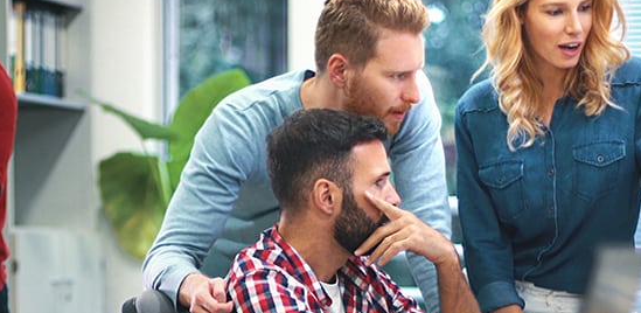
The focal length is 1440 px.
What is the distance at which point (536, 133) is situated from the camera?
2.90 meters

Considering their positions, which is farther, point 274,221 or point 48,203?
point 48,203

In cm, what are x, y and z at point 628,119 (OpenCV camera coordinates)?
(60, -7, 293)

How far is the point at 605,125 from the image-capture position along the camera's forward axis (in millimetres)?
2912

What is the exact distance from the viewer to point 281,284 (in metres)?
2.26

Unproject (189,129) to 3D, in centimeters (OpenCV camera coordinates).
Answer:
(-47, -10, 519)

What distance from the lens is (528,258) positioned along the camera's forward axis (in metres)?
2.94

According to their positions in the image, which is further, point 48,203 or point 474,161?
point 48,203

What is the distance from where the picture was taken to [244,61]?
223 inches

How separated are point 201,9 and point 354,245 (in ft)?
11.2

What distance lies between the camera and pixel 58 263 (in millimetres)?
5026

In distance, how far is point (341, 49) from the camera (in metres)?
2.81

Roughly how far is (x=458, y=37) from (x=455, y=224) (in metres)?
1.20

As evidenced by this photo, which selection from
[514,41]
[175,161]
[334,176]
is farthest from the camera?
[175,161]

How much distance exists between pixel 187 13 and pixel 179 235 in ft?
10.3

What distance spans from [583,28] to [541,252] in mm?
447

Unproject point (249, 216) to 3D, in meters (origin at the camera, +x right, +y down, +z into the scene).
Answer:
(-0.14, 0.12, 2.81)

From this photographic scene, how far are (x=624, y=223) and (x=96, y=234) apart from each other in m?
2.87

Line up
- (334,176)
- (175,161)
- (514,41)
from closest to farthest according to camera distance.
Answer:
(334,176)
(514,41)
(175,161)

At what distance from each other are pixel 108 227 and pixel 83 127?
1.30ft

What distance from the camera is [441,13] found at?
18.4ft

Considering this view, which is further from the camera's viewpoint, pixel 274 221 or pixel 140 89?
pixel 140 89

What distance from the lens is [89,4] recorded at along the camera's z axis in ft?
18.3
